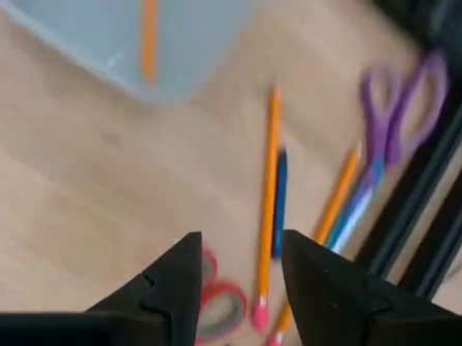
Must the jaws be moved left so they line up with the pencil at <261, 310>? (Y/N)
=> N
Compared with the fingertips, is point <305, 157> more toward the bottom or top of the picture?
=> Point <305, 157> is nearer the top of the picture than the fingertips.
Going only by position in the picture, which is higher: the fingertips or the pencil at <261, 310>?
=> The fingertips are higher in the picture.
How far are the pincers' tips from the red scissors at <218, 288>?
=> My estimate: 6.0 inches.
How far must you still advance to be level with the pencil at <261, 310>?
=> 4.5 inches more.
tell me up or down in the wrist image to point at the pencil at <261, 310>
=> Down, in the camera frame.
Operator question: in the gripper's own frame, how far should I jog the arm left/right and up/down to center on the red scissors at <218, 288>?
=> The gripper should go 0.2 inches left and 4.1 inches down.
